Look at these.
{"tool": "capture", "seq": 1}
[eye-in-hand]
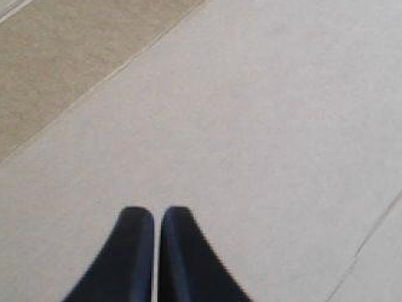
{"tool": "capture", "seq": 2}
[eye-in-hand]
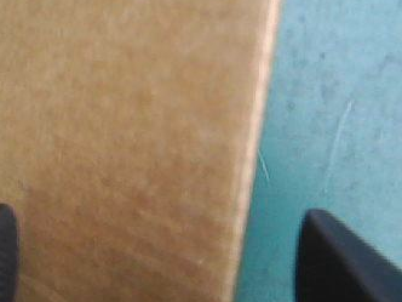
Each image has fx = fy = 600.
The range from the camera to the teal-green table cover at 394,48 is 21.1 centimeters.
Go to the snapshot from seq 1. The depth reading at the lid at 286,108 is 40.6 centimeters.
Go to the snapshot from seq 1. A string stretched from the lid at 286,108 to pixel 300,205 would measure 7.1 centimeters.
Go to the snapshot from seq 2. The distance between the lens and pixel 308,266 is 11.6 centimeters.
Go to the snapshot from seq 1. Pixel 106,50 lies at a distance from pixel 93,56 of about 1.0 centimeters.
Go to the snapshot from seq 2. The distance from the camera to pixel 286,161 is 21.5 centimeters.
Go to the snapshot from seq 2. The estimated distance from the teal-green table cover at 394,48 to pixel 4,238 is 15.3 centimeters.
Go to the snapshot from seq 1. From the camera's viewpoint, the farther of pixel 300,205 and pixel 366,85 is pixel 366,85.
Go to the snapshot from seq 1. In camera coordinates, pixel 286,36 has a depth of 44.3 centimeters.
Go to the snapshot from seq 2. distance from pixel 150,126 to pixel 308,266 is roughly 3.9 centimeters
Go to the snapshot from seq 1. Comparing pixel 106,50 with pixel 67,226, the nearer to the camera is pixel 67,226.
